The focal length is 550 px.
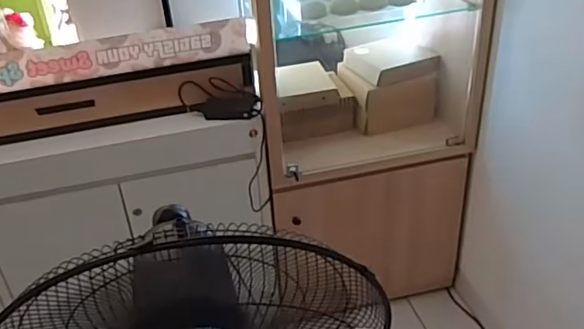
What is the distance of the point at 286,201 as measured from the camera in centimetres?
158.3

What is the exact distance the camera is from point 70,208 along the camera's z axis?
1430 millimetres

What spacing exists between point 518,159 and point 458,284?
586mm

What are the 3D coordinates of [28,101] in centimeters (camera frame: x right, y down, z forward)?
(-69.5, -16.5, 137.5)

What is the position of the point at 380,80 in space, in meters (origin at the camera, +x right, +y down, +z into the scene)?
(0.245, -0.241, 1.581)

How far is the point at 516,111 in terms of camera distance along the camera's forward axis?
1465 mm

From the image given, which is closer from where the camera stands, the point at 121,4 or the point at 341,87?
the point at 341,87

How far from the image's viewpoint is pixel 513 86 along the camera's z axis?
1.442m

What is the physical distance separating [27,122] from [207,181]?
518 mm

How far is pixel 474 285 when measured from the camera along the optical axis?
6.103 feet

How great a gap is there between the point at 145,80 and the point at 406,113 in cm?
77.0

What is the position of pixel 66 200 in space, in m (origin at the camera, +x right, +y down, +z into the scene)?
(-0.604, 0.095, 1.425)

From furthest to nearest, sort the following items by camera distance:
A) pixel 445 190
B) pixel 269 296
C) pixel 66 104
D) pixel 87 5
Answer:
pixel 87 5, pixel 445 190, pixel 66 104, pixel 269 296

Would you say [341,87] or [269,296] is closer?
[269,296]

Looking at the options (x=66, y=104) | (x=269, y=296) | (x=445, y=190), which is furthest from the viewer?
(x=445, y=190)

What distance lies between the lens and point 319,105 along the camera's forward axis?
5.283ft

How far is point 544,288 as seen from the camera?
5.010 feet

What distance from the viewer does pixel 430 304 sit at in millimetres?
1934

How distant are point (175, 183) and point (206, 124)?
0.624 ft

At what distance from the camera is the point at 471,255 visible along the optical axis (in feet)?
6.054

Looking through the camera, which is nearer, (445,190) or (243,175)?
(243,175)

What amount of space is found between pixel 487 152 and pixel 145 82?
3.191 ft
